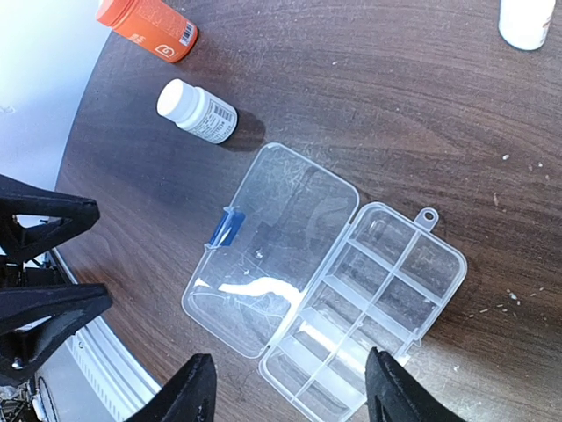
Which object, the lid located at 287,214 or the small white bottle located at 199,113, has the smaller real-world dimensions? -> The small white bottle.
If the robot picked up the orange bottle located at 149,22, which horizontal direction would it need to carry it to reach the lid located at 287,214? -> Right.
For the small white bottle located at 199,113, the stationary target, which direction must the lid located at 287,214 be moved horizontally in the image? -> Left.
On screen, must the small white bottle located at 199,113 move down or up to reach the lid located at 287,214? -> Down.
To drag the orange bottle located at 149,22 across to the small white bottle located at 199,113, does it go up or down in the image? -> Down.
